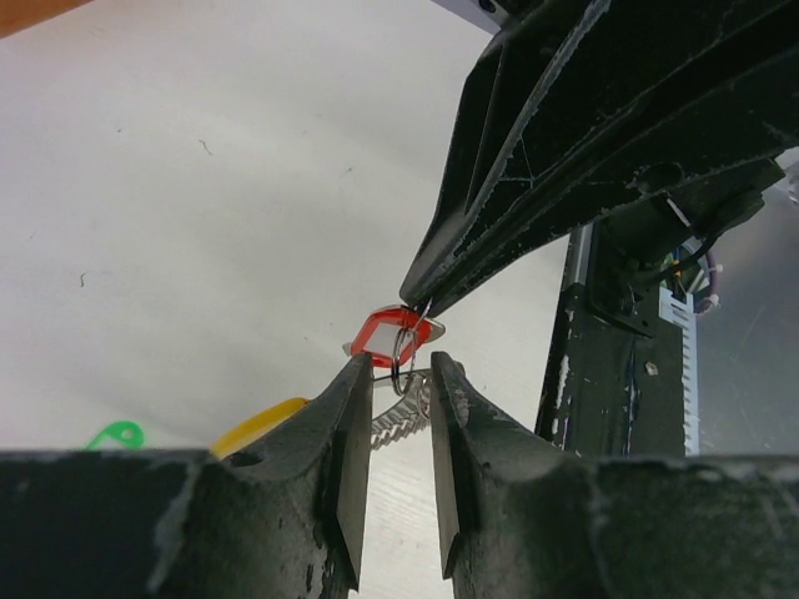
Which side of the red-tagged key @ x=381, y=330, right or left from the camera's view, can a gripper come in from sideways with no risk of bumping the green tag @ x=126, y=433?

Right

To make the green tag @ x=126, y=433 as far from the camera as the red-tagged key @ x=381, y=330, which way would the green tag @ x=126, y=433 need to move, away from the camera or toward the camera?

Toward the camera

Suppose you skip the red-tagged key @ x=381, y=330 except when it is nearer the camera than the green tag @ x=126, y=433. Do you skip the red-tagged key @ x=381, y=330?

No

